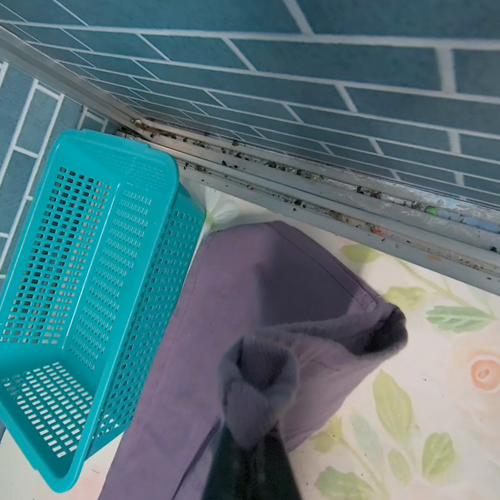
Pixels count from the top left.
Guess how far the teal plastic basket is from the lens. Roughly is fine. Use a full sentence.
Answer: Relative to the camera, the teal plastic basket sits at a depth of 56 cm.
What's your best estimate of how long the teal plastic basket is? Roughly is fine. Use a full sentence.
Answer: The longest visible dimension of the teal plastic basket is 36 cm.
